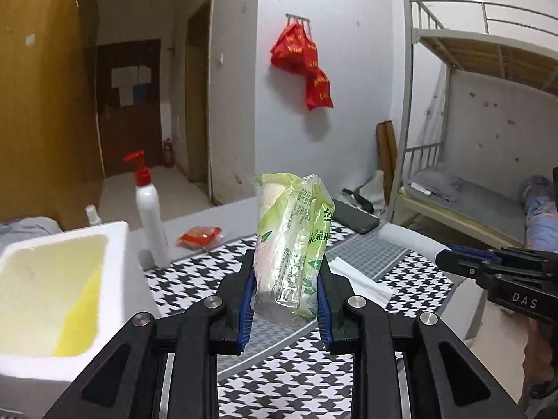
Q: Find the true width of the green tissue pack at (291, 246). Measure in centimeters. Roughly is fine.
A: 3 centimeters.
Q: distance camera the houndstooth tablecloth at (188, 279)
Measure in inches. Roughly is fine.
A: 14 inches.
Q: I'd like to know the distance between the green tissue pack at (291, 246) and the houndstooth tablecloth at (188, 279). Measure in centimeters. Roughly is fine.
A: 32 centimeters.
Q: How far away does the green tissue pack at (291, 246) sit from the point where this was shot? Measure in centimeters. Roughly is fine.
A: 10 centimeters.
